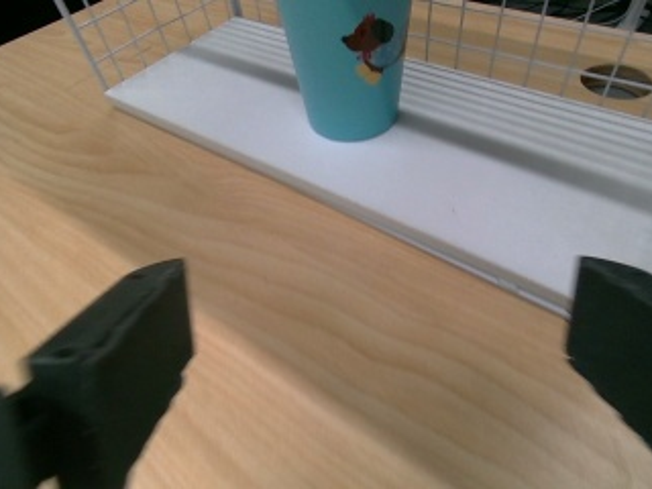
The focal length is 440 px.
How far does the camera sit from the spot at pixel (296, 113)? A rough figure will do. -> 33 cm
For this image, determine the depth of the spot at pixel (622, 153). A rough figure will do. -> 27 cm
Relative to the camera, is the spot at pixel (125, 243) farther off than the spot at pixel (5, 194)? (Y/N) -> N
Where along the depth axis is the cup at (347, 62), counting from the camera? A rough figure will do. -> 26 cm
